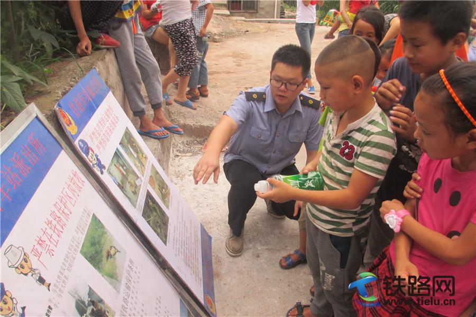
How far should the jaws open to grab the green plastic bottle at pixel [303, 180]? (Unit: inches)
2.2 inches
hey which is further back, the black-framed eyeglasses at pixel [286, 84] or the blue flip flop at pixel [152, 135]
the blue flip flop
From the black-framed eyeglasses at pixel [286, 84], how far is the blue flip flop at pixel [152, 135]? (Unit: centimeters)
118.4 centimeters
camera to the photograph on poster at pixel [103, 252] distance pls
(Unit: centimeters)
130.2 centimeters
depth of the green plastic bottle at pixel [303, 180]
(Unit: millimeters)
1614 millimeters
